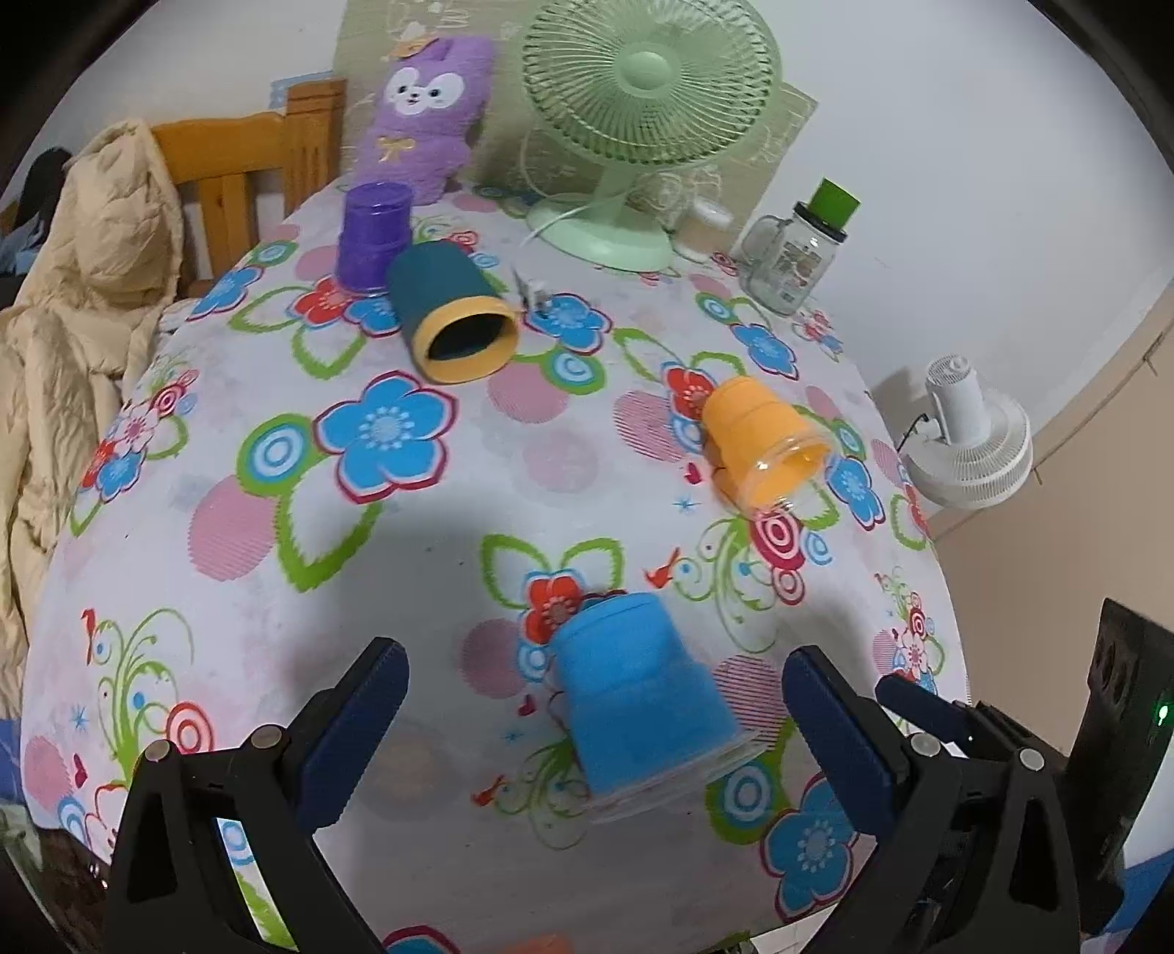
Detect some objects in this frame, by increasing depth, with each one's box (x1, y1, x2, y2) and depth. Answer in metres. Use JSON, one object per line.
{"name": "blue plastic cup", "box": [551, 594, 766, 820], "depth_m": 0.143}
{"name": "orange plastic cup", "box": [702, 377, 832, 517], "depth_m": 0.243}
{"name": "purple plastic cup", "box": [336, 181, 413, 294], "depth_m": 0.243}
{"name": "glass mason jar mug", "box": [742, 180, 858, 316], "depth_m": 0.432}

